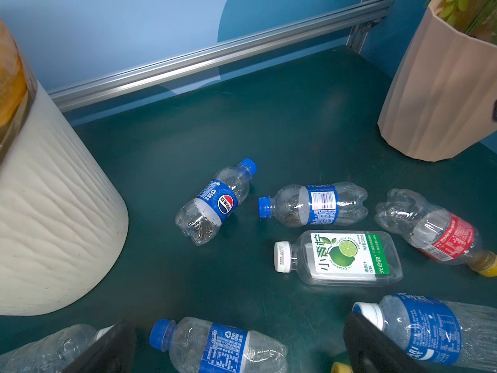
Operator: The white cap at (369, 310): still ahead of the fingertips after they advance 5 inches in the direction they face?
Robot: No.
Operator: If I wanted my jaws lined up with the white cap at (369, 310), how far would I slide sideways? Use a full sentence.
Robot: For the fingers to line up with the white cap at (369, 310), the hand should shift 6.0 inches to the right.
